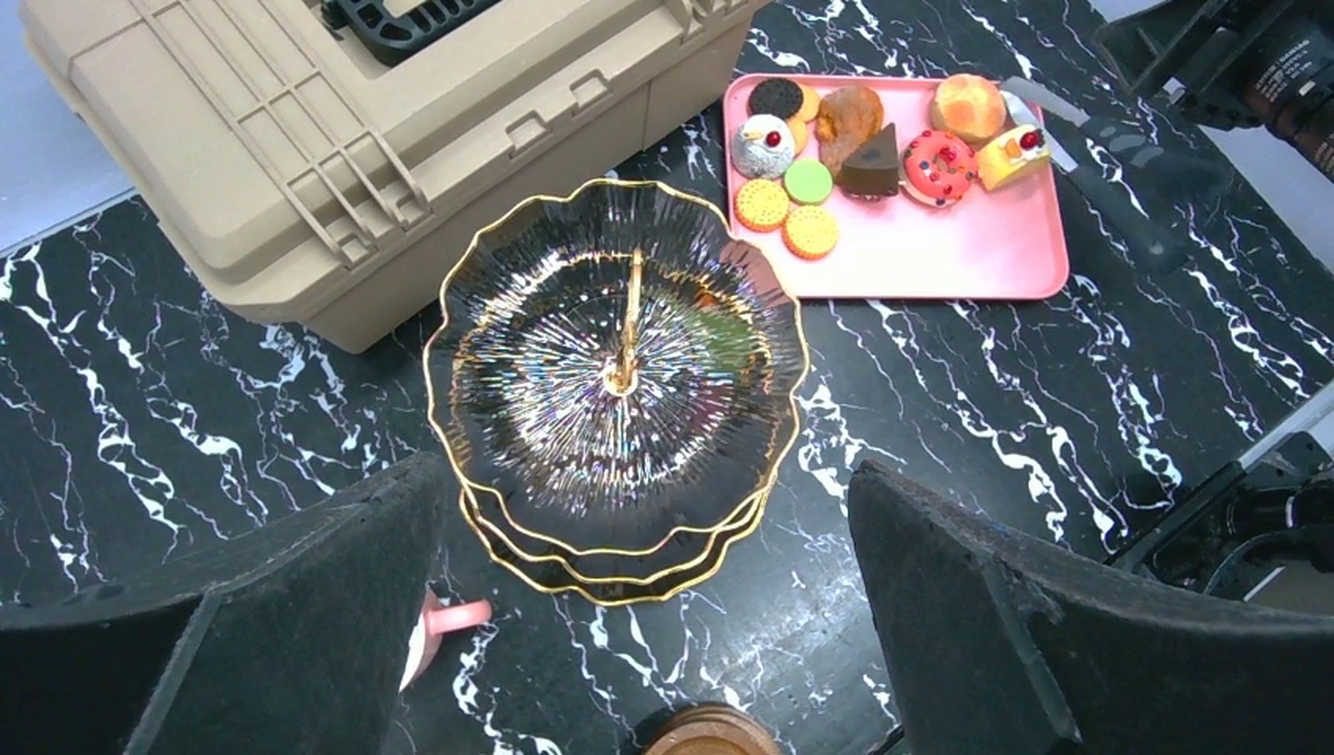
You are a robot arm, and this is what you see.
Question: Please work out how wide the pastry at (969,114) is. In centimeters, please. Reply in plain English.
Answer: 6.6 cm wide.

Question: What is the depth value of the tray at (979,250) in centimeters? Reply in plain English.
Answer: Close to 61.3 cm.

